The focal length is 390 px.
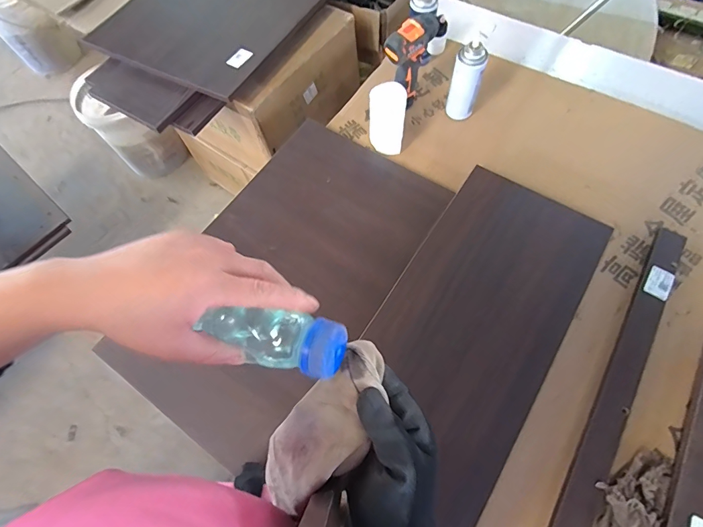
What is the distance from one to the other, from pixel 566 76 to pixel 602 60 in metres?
0.126

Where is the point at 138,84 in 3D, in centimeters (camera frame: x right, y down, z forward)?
(-57.7, -48.6, 104.9)

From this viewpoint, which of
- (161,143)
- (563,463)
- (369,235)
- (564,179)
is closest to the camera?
(563,463)

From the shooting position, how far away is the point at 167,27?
3.463ft

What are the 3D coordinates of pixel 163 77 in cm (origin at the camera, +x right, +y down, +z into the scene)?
(-49.6, -49.1, 102.2)

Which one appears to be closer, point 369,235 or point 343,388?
point 343,388

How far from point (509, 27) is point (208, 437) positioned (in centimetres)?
134.8

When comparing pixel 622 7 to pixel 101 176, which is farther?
pixel 101 176

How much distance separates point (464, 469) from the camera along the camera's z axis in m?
0.600

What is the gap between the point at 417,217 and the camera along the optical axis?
812 millimetres

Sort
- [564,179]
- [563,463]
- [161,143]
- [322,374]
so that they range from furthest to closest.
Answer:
[161,143], [564,179], [563,463], [322,374]

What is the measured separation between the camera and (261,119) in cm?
103.8

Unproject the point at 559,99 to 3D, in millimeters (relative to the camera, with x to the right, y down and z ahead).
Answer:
(517, -407, 961)

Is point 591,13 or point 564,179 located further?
point 591,13

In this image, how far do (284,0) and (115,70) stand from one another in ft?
1.778

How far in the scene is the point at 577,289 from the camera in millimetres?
708

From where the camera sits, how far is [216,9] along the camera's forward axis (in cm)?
110.8

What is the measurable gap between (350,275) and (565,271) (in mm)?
399

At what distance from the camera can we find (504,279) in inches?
27.92

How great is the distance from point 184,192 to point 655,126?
1.710 meters

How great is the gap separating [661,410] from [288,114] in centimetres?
107.8

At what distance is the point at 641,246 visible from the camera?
2.619 ft

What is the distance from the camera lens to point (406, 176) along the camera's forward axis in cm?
87.5
